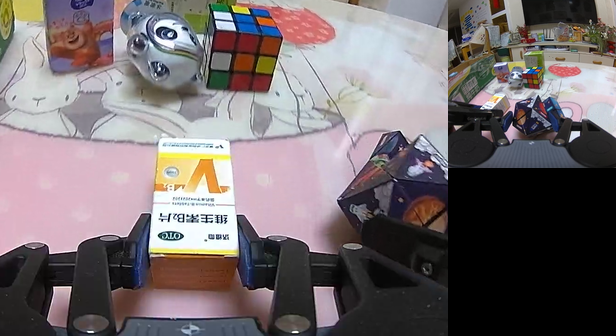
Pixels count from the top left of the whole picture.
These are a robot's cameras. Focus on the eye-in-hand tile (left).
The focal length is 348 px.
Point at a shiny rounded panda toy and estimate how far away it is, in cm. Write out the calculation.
Location: (166, 55)
Endpoints: (134, 67), (191, 25)
Apparent span = √((191 - 134)² + (67 - 25)²) = 71 px
Real span ≈ 4.6 cm
Distance = focal length · real span / apparent span = 348 · 4.6 / 71 = 22.5 cm
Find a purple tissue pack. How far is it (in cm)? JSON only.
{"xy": [79, 25], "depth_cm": 21.9}
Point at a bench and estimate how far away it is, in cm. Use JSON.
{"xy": [422, 88], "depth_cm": 32.1}
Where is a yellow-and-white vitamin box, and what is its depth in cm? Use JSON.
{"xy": [193, 199], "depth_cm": 13.5}
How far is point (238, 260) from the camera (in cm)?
12.0
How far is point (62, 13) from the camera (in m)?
0.208
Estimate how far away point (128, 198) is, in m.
0.172
